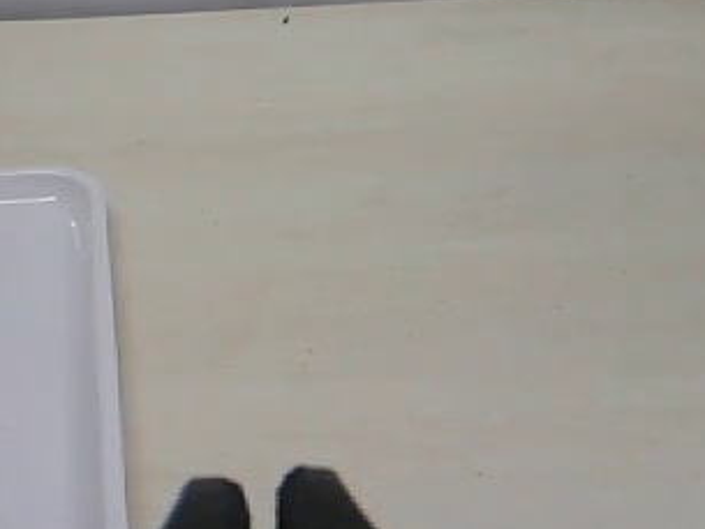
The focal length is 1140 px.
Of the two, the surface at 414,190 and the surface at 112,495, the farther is the surface at 414,190.
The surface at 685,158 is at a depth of 58 centimetres.
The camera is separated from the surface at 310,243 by 50 centimetres.
